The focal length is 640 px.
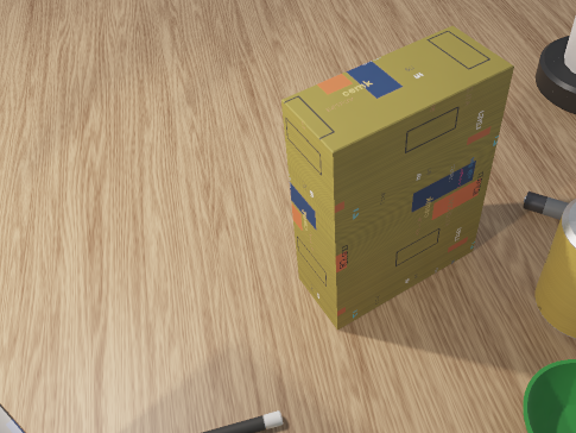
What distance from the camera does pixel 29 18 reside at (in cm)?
94.5

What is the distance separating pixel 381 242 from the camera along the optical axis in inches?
20.00

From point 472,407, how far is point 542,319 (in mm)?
107

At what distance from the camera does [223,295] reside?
0.60 metres

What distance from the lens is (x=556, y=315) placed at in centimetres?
53.9

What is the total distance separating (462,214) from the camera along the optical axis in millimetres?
551

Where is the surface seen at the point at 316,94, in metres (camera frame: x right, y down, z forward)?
(0.020, -0.085, 0.440)

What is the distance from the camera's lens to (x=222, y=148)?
0.73 meters

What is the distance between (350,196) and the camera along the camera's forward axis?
0.44m

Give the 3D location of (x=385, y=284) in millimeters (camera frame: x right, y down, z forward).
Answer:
(85, 59, 560)

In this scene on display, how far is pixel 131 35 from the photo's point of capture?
89.6 centimetres

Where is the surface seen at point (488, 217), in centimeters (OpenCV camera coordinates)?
(20.0, 0.0, 63.7)

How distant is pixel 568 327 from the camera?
1.763 ft

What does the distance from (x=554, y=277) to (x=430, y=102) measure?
19.7cm
